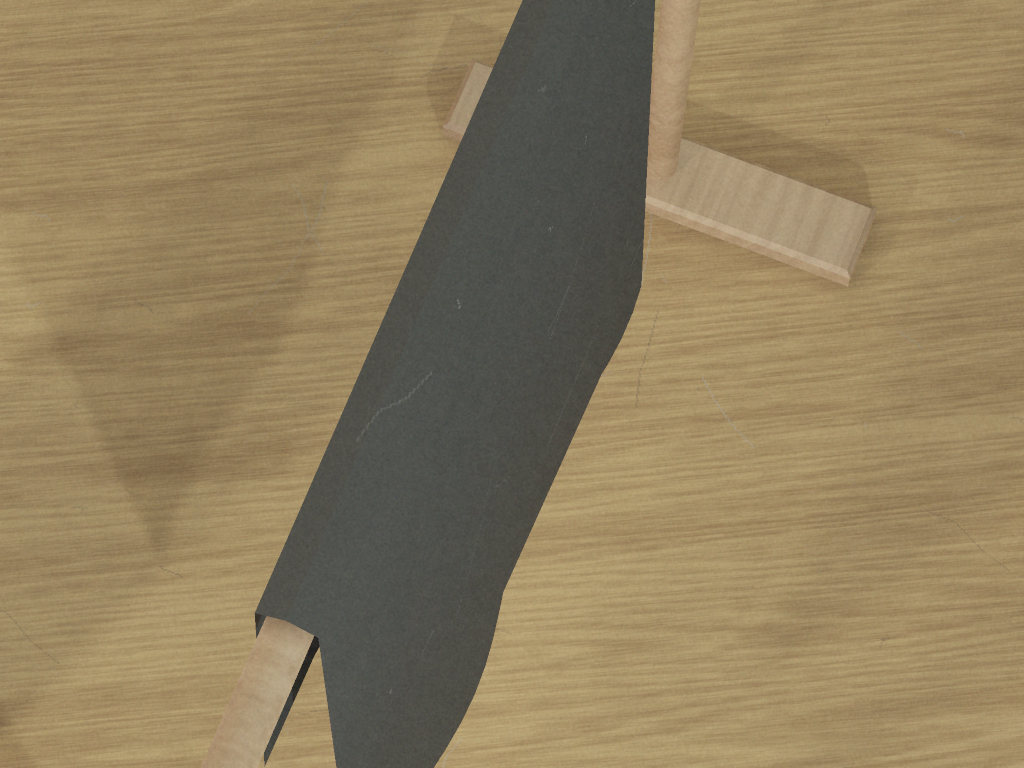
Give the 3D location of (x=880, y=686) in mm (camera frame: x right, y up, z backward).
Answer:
(130, -107, -1399)

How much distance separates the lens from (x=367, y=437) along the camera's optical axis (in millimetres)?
988

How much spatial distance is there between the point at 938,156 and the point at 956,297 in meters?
0.056

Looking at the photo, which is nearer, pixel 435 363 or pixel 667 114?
pixel 435 363

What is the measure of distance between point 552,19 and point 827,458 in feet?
1.409

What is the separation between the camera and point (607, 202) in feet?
3.927

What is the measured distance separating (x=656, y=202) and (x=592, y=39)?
15.46 inches

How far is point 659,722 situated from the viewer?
54.84 inches

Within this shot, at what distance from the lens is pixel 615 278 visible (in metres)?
1.278

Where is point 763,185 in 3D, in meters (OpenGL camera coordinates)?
(0.092, 0.073, -1.450)

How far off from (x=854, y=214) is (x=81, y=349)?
11.26 inches

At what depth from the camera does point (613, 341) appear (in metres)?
1.332

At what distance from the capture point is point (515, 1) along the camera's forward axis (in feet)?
4.876

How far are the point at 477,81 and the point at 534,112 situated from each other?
0.442m

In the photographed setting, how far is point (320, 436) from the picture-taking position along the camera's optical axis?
1.427 metres

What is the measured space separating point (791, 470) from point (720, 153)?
0.122m

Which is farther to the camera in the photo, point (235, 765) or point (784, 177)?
point (784, 177)

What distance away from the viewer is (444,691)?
1.240 m

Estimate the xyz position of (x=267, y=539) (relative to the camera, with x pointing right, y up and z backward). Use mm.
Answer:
(-87, -56, -1413)

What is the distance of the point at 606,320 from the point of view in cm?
129.4

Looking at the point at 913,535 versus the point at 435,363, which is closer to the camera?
the point at 435,363
